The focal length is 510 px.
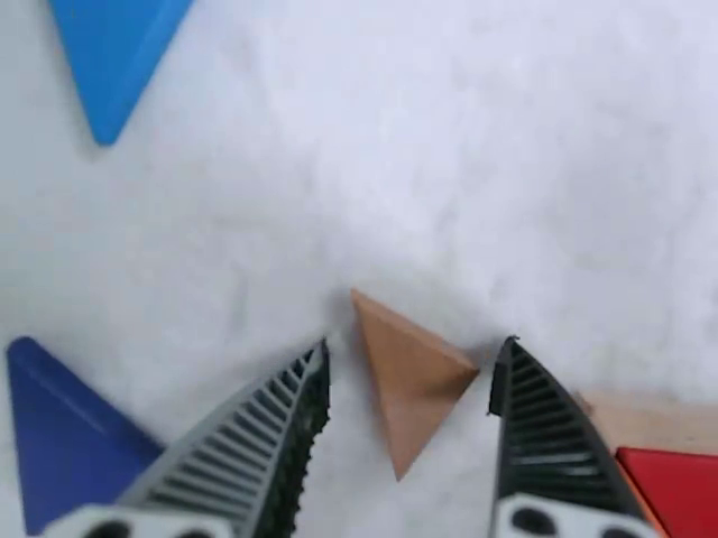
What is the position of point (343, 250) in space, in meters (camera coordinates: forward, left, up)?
(0.109, 0.003, 0.004)

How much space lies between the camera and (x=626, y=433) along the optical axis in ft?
0.401

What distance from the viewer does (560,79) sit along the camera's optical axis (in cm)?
10.3

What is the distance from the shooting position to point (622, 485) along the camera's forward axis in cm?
8.0

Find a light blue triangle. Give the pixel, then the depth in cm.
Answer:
(113,50), 8.7 cm

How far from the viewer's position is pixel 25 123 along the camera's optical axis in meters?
0.097

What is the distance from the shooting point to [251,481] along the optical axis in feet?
0.273

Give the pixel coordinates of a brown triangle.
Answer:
(410,376)

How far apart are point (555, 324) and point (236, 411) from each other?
74 millimetres

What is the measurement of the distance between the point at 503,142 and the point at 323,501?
0.095m

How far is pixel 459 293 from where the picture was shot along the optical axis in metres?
0.115

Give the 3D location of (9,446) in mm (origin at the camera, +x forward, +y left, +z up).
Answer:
(115, 80, -40)

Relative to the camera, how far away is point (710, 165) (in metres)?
0.111

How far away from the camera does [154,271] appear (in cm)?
10.7

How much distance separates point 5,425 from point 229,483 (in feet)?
0.218

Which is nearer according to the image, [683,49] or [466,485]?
[683,49]

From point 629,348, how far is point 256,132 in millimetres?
99
